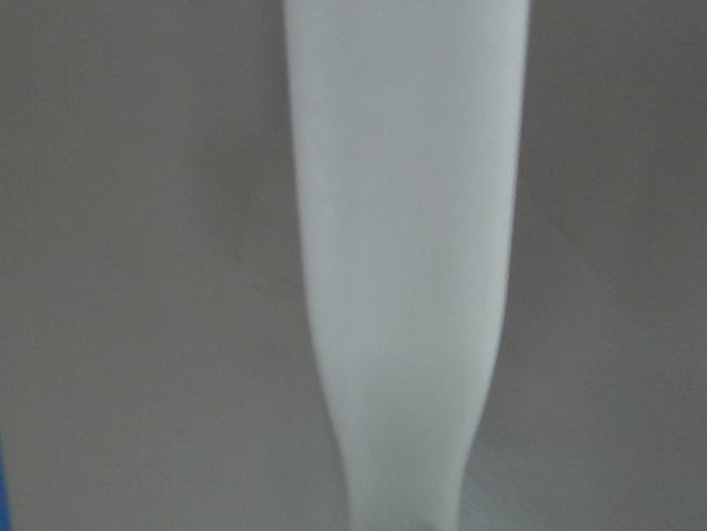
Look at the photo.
* **the surface at 183,447 depth from viewpoint:** 26 centimeters
* **the surface at 169,525 depth from viewpoint:** 27 centimeters
* **the surface at 641,115 camera depth:** 20 centimeters
* **the surface at 557,366 or the surface at 122,492 in front:** the surface at 557,366
* **depth of the surface at 597,52:** 20 centimeters
* **camera depth of the surface at 233,491:** 26 centimeters
